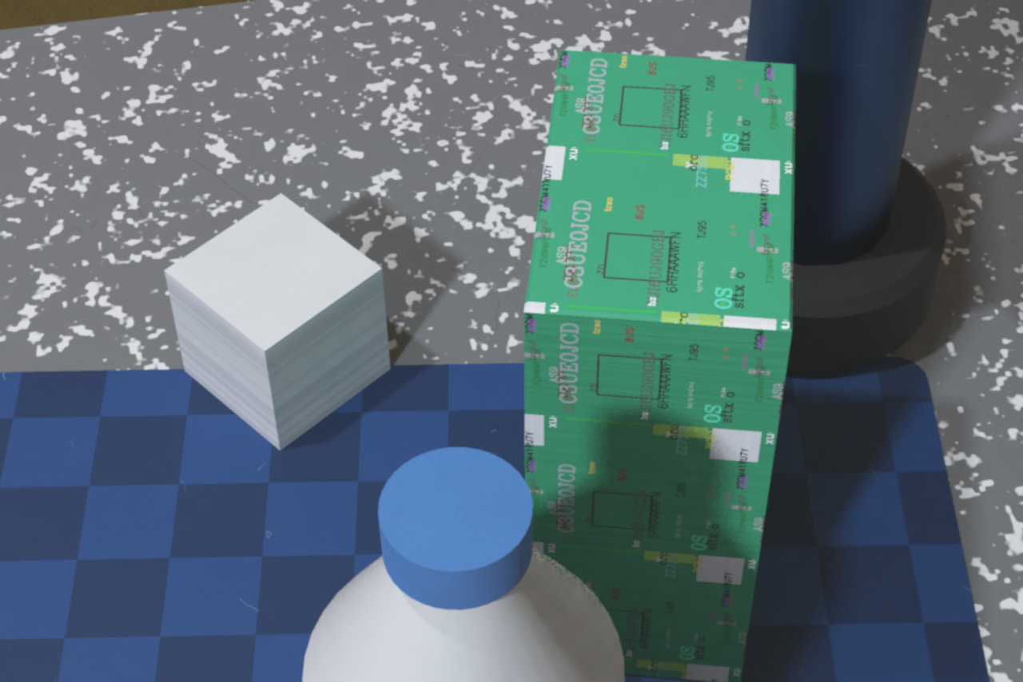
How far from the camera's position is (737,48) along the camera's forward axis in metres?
0.767

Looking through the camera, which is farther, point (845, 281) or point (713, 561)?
point (845, 281)

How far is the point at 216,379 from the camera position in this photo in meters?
0.642

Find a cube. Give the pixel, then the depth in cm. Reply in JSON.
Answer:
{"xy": [280, 319], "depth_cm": 60.7}

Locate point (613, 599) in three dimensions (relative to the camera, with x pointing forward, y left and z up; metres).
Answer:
(0.549, -0.029, -0.072)

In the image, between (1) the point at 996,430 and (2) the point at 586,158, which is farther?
(1) the point at 996,430

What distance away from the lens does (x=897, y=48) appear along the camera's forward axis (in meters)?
0.577

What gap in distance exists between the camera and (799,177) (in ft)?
2.010

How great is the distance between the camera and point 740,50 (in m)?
0.766

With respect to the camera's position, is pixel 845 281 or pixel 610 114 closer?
pixel 610 114

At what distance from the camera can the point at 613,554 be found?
1.749 ft

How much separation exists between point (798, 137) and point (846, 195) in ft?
0.093

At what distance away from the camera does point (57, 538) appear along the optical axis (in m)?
0.613

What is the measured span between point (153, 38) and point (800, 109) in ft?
0.970

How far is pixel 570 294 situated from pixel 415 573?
11.2cm

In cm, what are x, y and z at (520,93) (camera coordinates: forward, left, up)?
(75.0, -0.4, 9.5)

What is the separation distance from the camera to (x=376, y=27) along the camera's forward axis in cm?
77.7

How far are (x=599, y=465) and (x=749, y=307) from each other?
6.7 cm
